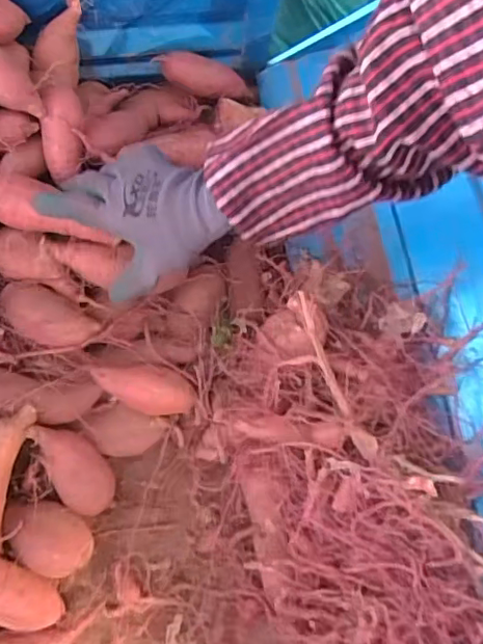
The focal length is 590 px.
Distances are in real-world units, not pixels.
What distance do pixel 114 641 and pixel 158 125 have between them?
18.55 inches

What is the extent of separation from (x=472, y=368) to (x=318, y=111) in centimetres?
26.2

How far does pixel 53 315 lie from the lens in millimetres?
525

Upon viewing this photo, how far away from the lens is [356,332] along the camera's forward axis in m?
0.54

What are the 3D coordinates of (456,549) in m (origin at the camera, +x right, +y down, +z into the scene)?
(0.145, 0.147, 0.482)

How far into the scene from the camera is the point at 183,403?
53.7 centimetres

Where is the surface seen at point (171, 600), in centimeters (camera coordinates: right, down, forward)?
(-6.4, 22.0, 56.0)

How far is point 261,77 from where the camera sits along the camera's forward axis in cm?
65.4

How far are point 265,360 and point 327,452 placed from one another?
8.4 centimetres

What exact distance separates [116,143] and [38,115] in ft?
0.27

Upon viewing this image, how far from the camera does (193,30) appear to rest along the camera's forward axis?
0.60 m

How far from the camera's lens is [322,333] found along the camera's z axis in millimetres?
537

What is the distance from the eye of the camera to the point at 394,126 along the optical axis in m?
0.34

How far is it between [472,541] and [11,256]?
41.7 centimetres

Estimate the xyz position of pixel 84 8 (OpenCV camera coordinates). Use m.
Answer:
(-0.161, -0.323, 0.539)

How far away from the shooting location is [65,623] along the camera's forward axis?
543 mm

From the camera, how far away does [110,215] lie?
1.536 ft

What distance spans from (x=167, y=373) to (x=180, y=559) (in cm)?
15.6
